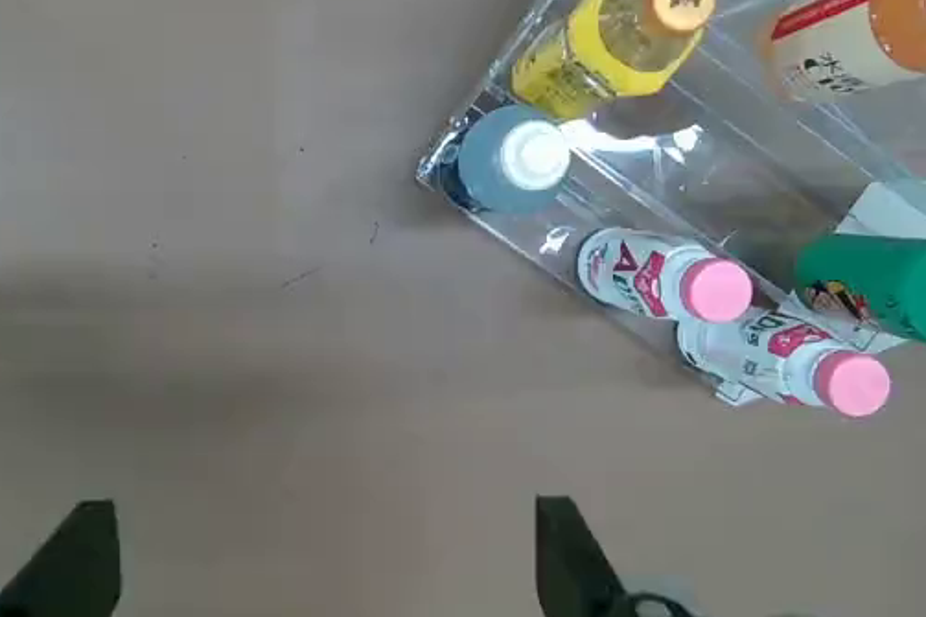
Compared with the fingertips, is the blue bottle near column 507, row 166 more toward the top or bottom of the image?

top

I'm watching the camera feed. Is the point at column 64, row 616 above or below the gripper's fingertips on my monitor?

below

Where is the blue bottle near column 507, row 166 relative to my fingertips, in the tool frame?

0.085 m to the right, 0.074 m up and 0.265 m forward

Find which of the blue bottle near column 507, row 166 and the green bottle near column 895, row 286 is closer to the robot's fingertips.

the blue bottle

